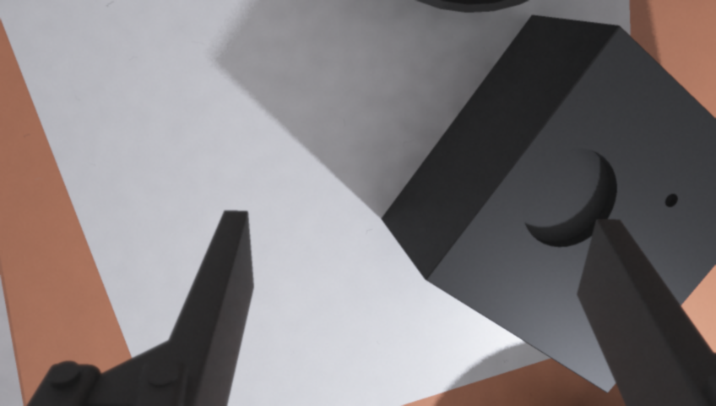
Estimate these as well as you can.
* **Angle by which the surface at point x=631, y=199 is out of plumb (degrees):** 90°
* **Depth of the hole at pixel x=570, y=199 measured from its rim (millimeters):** 6 mm
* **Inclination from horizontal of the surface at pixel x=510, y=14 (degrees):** 0°
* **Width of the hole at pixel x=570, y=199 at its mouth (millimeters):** 40 mm
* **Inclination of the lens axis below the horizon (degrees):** 67°
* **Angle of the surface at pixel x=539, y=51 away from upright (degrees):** 0°
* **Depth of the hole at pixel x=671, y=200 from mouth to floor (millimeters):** 3 mm
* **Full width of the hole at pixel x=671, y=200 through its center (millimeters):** 6 mm
